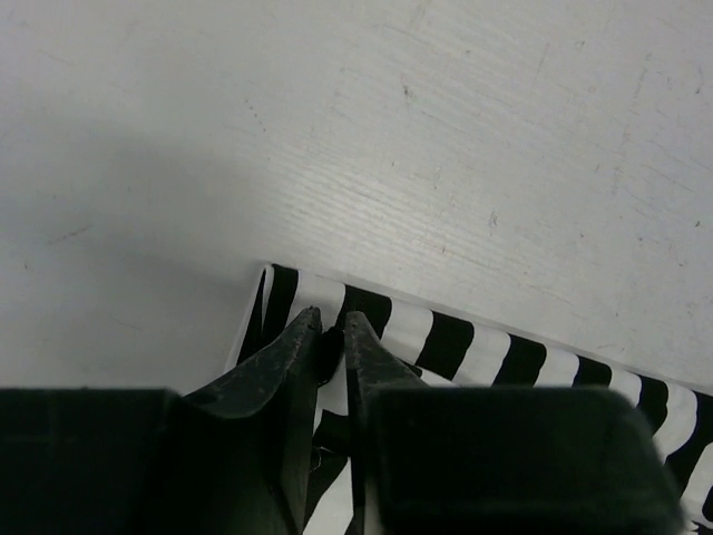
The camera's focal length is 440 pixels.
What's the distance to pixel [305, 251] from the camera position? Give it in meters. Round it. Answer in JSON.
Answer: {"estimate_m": 0.17}
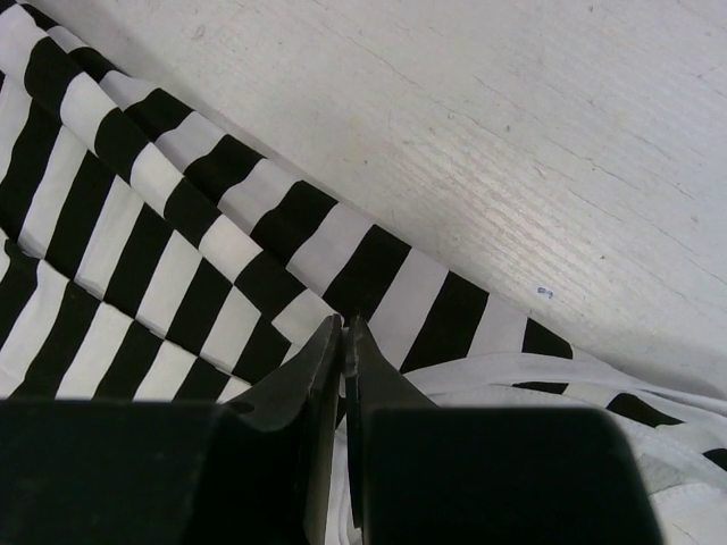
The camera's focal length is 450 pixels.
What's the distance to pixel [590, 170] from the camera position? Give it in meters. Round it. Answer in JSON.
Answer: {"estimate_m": 0.18}
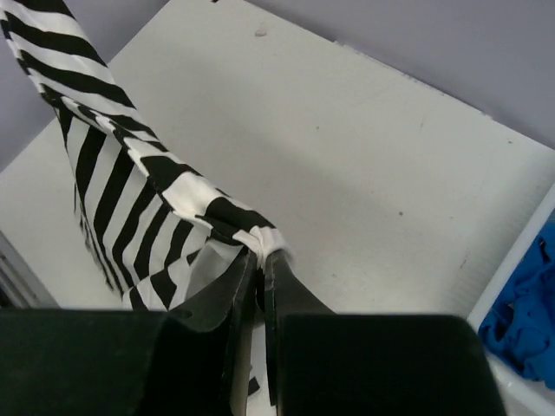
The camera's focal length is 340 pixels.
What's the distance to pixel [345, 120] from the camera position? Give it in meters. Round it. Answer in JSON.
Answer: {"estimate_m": 0.60}
